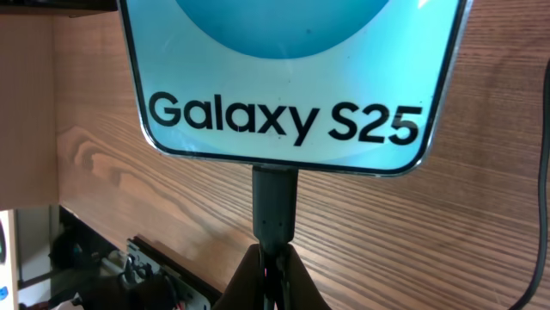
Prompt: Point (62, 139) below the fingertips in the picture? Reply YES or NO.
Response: NO

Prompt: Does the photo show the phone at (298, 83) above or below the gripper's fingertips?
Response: above

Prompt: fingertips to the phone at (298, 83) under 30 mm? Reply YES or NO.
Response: NO

